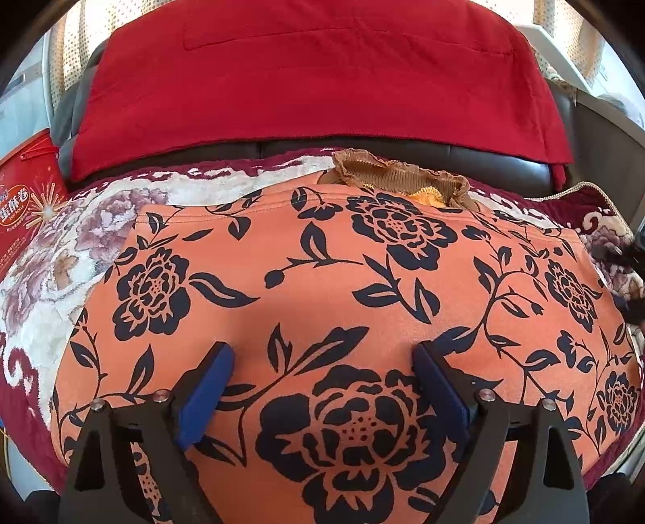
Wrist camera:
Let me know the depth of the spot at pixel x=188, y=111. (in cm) Looks like 33.3 cm.
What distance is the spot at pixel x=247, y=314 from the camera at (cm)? 11.8 cm or so.
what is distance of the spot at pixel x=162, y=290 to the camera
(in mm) That's 137 mm.
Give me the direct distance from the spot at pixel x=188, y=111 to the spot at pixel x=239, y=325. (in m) That's roughly 0.446 m.
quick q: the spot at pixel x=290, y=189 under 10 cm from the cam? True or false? False.
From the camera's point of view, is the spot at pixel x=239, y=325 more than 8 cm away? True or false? True.
